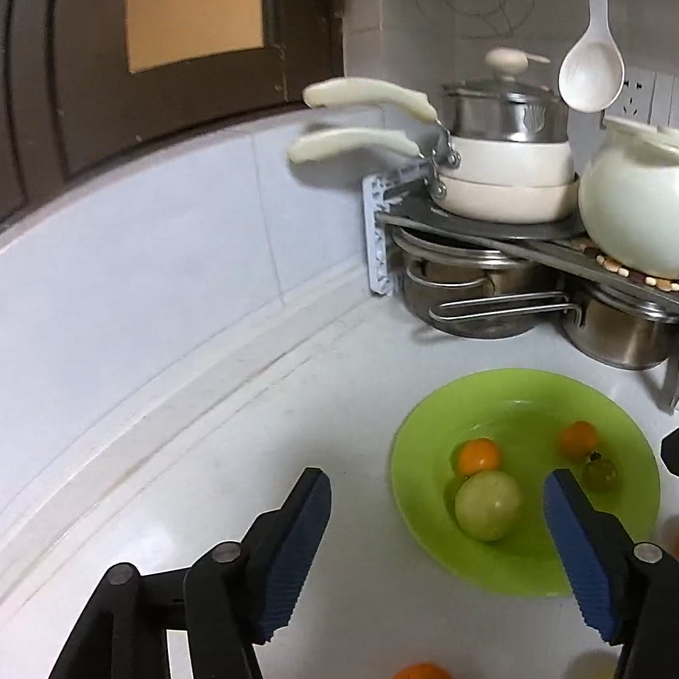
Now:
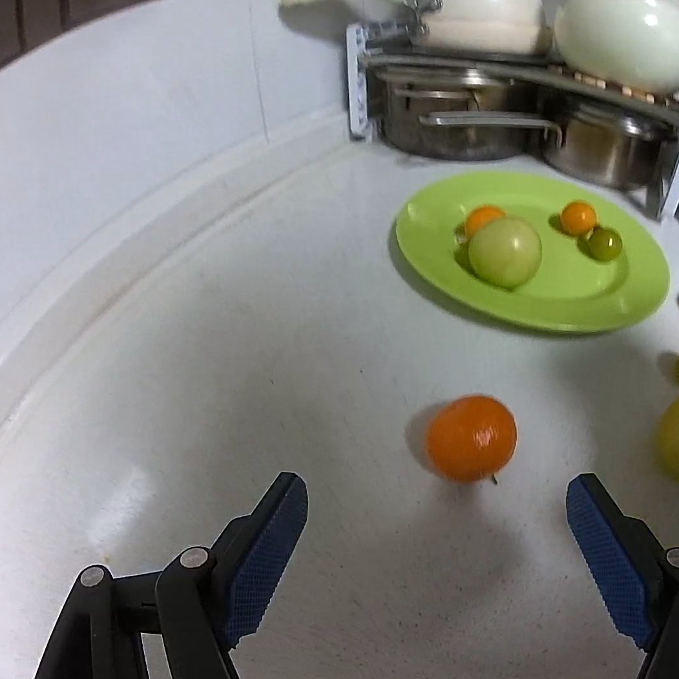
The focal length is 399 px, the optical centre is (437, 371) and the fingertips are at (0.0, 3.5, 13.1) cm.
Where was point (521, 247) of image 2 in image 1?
[503, 508]
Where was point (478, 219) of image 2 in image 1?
[470, 459]
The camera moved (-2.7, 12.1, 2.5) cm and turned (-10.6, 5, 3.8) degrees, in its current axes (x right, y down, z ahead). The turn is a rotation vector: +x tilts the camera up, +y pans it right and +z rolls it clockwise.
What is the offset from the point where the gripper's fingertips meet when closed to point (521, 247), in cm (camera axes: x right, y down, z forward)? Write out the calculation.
In image 1: (503, 508)
Lens distortion: too large to triangulate
Estimated depth ≈ 24.0 cm
Right of the camera ≈ 5.4 cm
Down from the camera ≈ -7.9 cm
Offset = (right, down, depth) - fingertips = (5.4, -7.9, 24.0) - (0.0, 3.5, 13.1) = (5.4, -11.4, 10.9) cm
Would the fingertips close on that exact spot? no
